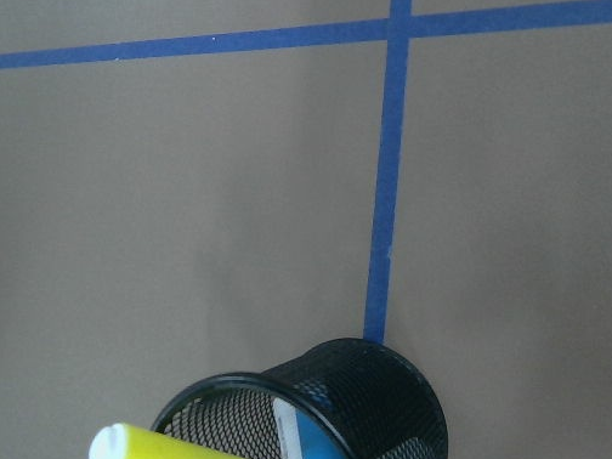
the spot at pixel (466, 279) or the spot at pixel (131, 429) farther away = spot at pixel (466, 279)
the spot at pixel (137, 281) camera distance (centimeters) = 31.9
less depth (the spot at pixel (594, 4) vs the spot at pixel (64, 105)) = spot at pixel (594, 4)
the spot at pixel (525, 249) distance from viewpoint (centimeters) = 23.2
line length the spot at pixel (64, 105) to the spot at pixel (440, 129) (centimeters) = 23.6
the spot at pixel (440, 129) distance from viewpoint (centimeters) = 24.7
